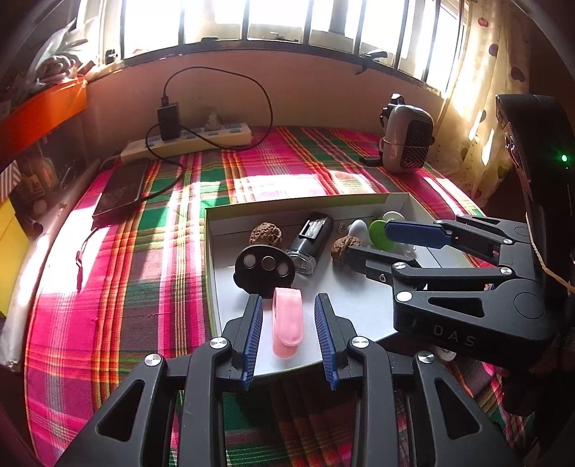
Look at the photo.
pixel of the black cylinder	<312, 241>
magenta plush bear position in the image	no magenta plush bear in this image
plaid cloth position in the image	<144, 258>
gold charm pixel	gold charm not visible
